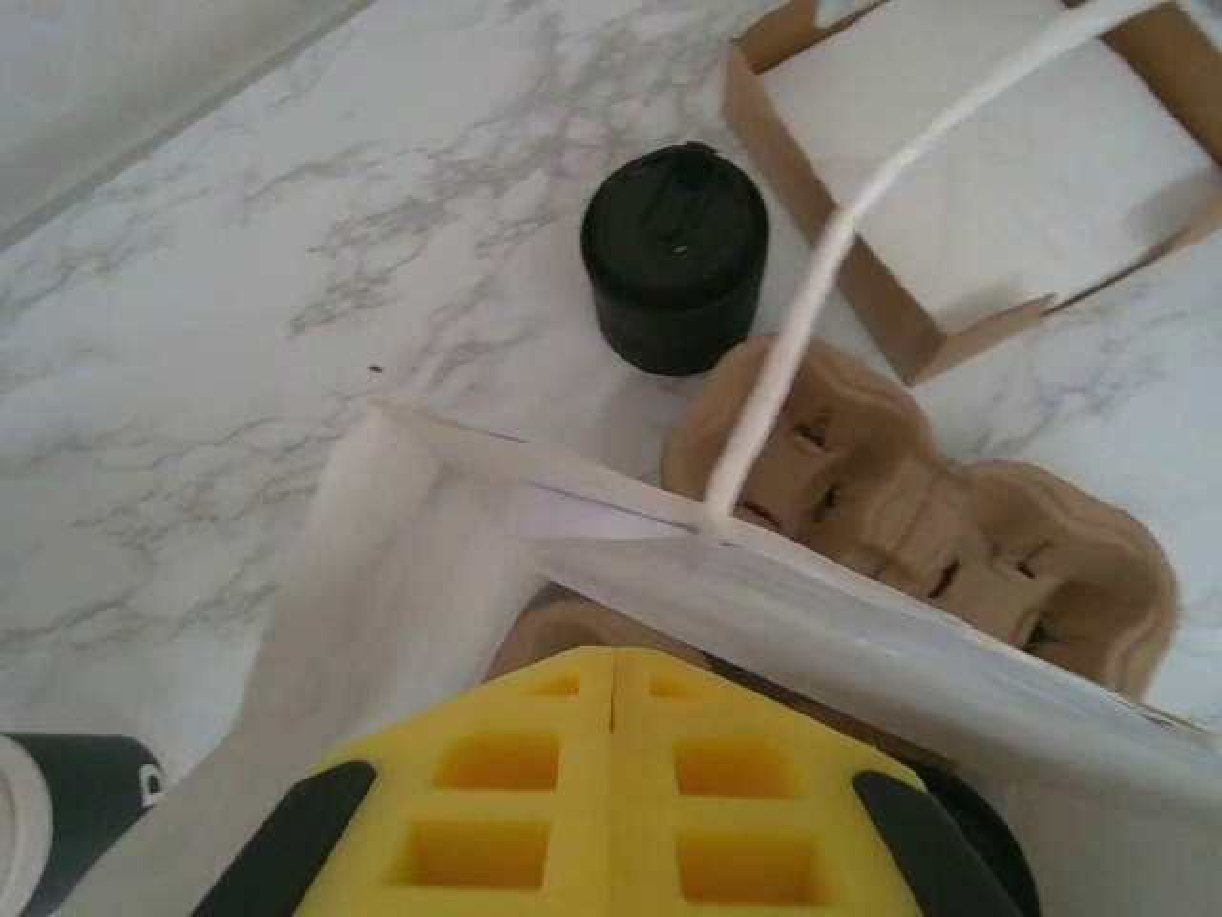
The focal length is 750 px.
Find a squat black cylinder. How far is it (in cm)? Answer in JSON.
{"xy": [676, 224], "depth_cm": 33.6}
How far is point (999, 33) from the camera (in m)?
0.425
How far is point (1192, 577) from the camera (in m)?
0.361
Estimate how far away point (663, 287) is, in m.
0.330
